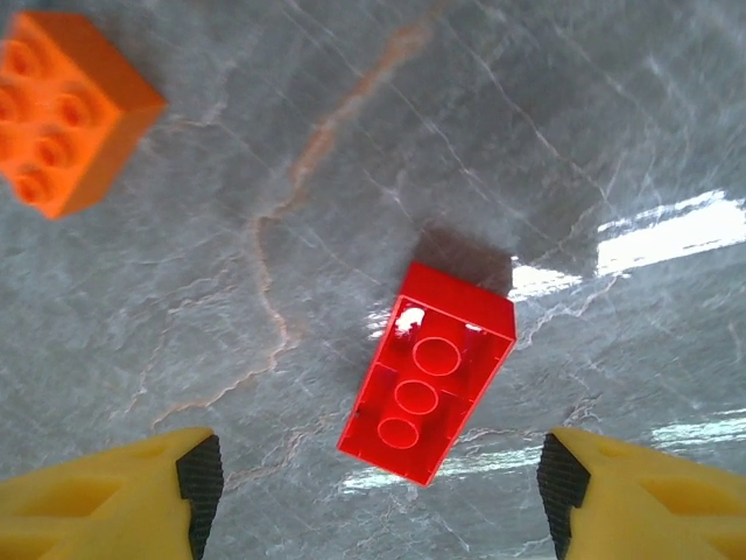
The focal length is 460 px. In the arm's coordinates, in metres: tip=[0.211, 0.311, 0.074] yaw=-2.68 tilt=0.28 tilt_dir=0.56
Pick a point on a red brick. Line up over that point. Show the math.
Red brick: pixel (426, 373)
Spot straight below the gripper: (415, 346)
Offset right in the image ≈ 0.004 m
Offset up in the image ≈ -0.008 m
Image right, in the arm's axes = (cos(yaw), sin(yaw)) = (cos(-2.68), sin(-2.68)) = (-0.895, -0.445)
Image up, in the arm's axes = (-sin(yaw), cos(yaw)) = (0.445, -0.895)
Move = offset right · image right + offset up · image up = 0.004 · (-0.895, -0.445) + (-0.008) · (0.445, -0.895) = (-0.007, 0.005) m
New position = tip + move = (0.211, 0.311) + (-0.007, 0.005) = (0.204, 0.316) m
Distance to move = √((-0.007)² + 0.005²) = 0.009 m
Lined up to begin with (within 0.02 m)? 0.009 < 0.02, so yes
